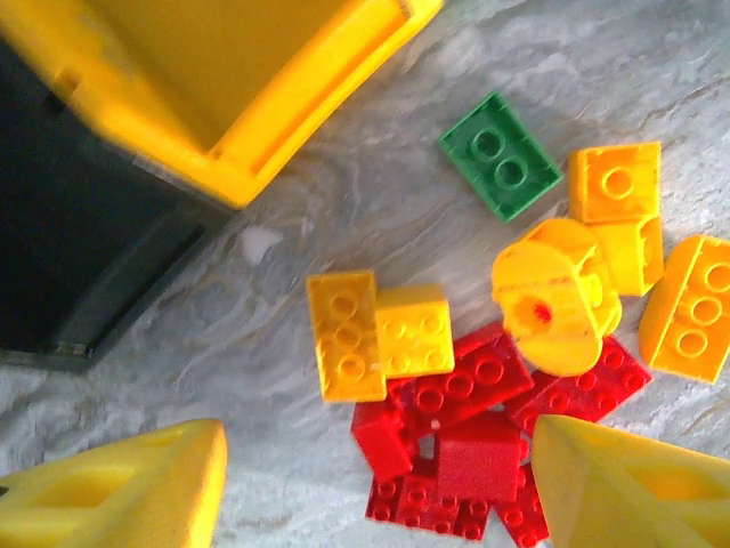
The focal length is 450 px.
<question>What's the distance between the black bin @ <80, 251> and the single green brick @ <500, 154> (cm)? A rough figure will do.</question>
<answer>22</answer>
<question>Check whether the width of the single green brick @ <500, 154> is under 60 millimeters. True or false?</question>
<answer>True</answer>
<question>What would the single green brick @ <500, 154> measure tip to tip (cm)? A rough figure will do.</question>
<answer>5</answer>
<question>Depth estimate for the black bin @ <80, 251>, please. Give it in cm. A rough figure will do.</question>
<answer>24</answer>
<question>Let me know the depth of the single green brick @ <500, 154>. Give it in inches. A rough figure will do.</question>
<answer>8</answer>
